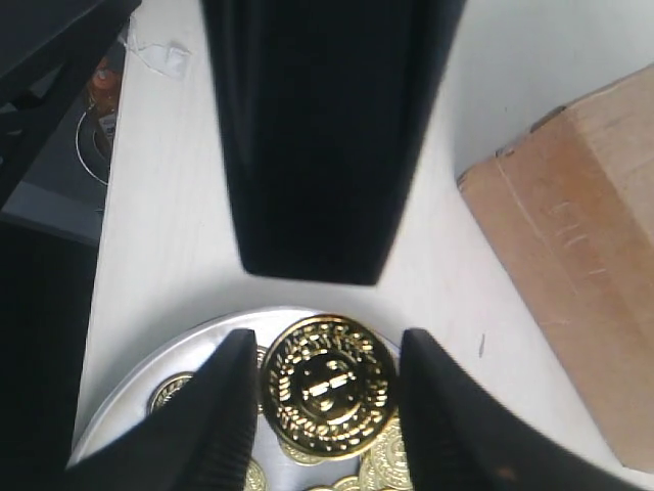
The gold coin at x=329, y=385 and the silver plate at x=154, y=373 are 15.6 cm apart.
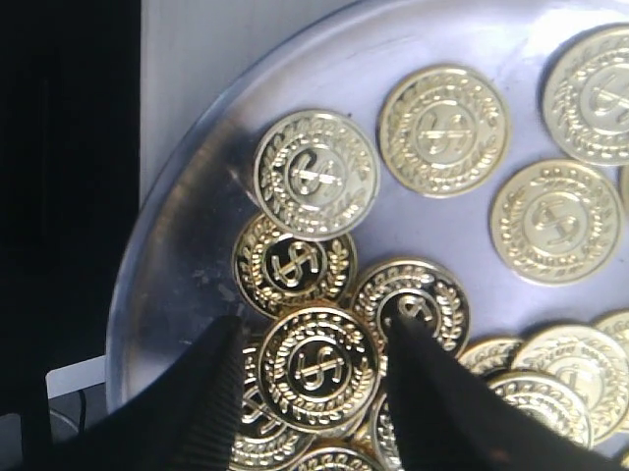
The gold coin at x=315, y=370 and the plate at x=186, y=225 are 5.3 cm apart.
